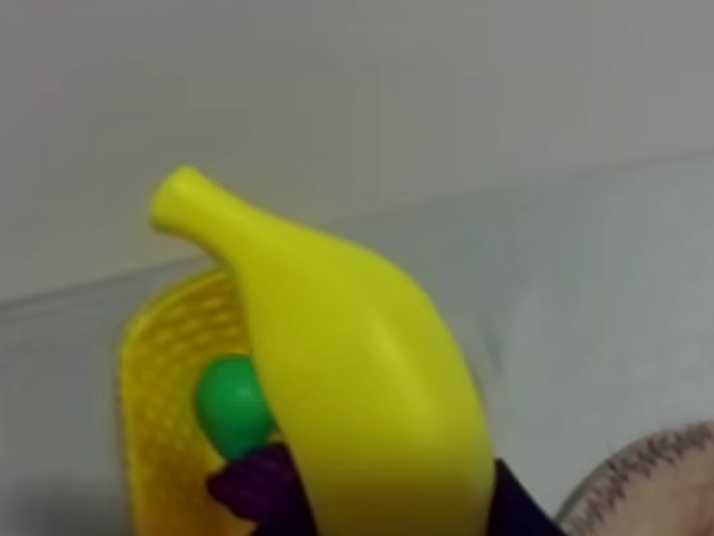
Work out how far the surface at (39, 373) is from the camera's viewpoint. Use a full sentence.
The range from the camera to the surface at (39, 373) is 0.604 m.
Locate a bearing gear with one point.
I can't see the bearing gear here.
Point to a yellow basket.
(162, 435)
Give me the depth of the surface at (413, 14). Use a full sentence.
The surface at (413, 14) has a depth from the camera of 0.455 m.
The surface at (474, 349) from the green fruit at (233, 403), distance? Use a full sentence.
The estimated distance from the green fruit at (233, 403) to the surface at (474, 349) is 0.212 m.
